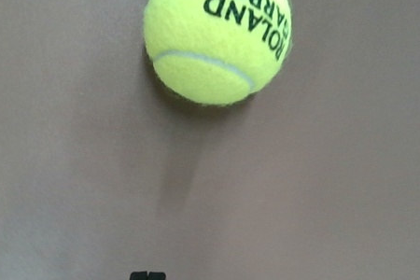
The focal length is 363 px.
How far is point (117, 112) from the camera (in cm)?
20.4
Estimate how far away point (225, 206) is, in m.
0.22
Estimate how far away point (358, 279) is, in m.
0.24
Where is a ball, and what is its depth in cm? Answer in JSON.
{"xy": [217, 27], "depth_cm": 14.3}
